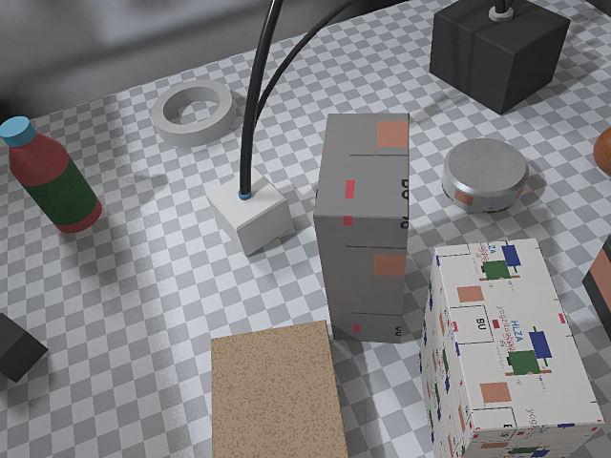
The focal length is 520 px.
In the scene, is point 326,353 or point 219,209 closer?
point 326,353

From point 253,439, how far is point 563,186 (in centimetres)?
40.8

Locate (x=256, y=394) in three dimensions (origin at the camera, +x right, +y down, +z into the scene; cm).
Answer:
(-3.9, 13.2, 41.2)

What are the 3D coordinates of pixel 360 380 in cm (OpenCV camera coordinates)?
(4.8, 13.2, 44.9)

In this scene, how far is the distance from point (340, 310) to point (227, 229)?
6.79 inches

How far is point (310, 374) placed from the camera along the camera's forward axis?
0.417 m

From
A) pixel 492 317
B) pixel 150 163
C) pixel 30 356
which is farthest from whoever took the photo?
pixel 150 163

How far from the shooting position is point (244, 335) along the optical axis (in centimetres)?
44.5

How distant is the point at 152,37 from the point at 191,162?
263 mm

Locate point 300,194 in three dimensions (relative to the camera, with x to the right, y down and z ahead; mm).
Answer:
(-6, -40, 587)

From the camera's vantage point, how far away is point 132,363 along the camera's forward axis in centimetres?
48.4

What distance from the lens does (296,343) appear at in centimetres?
43.5

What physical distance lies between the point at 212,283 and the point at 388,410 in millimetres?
213

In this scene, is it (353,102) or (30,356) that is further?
(353,102)

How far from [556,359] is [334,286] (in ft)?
0.566

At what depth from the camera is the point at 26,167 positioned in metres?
0.513

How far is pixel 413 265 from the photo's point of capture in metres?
0.512

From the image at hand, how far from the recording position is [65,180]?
1.775 feet

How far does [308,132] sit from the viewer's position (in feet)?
2.128

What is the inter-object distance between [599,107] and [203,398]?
55.3cm

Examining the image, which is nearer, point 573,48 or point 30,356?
point 30,356

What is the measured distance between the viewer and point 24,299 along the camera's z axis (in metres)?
0.543

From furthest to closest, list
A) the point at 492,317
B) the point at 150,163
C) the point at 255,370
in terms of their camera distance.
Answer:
1. the point at 150,163
2. the point at 255,370
3. the point at 492,317
